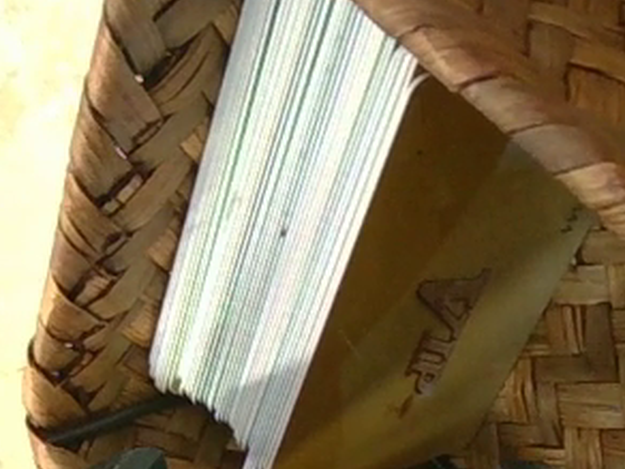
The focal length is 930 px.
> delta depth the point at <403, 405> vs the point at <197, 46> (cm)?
3.1
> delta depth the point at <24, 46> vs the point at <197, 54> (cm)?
16.7
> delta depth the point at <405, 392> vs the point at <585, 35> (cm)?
6.0
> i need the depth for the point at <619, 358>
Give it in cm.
15.9
